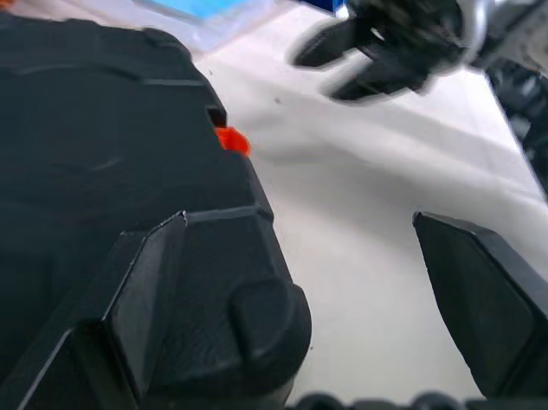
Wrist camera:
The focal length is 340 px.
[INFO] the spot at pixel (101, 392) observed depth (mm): 61
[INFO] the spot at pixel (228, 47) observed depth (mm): 376
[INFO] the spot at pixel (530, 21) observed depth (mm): 219
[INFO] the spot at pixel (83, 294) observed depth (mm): 63
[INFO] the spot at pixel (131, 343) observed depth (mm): 66
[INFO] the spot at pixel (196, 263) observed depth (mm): 109
